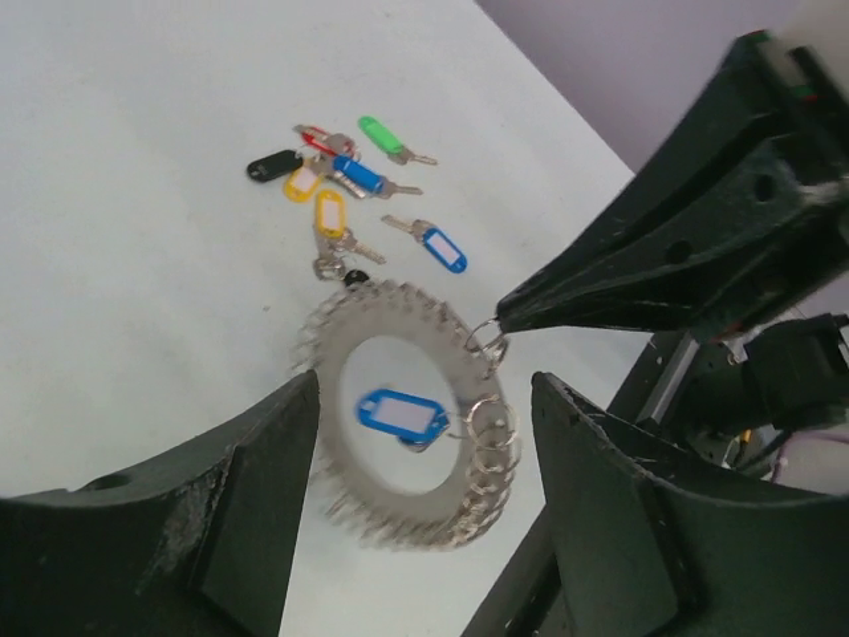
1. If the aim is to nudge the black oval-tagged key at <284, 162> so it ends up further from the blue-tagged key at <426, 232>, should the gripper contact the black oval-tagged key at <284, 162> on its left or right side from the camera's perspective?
right
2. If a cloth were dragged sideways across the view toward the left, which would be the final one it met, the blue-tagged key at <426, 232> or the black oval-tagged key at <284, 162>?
the black oval-tagged key
